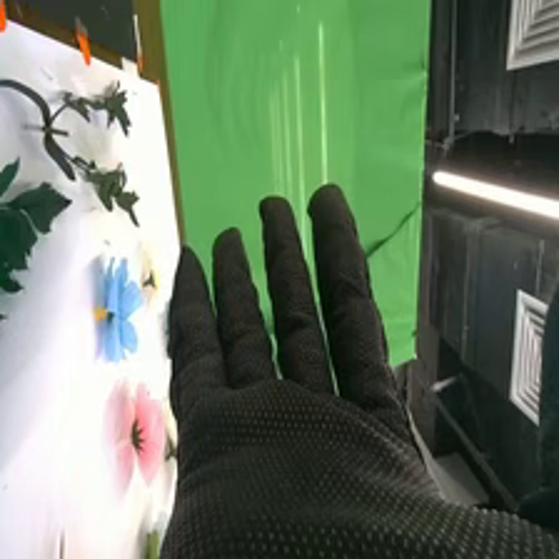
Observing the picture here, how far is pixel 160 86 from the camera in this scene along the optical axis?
429 millimetres

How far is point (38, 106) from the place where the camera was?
0.179 meters

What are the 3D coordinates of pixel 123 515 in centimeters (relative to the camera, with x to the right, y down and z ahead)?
(-13.4, 11.3, 23.5)

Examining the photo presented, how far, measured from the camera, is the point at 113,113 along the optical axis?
271 millimetres

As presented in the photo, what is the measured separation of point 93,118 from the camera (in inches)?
9.33

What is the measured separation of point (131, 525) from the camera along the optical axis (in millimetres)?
244

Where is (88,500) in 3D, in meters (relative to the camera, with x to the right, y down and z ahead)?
(-0.137, 0.089, 0.198)

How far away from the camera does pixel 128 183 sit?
0.295 metres

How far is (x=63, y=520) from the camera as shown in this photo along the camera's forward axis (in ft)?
0.575

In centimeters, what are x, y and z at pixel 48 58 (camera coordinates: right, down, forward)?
(-15.8, -8.3, 18.9)

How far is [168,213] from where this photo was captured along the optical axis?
0.417m

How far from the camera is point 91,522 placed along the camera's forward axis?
0.197 meters

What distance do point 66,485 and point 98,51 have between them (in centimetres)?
20.5
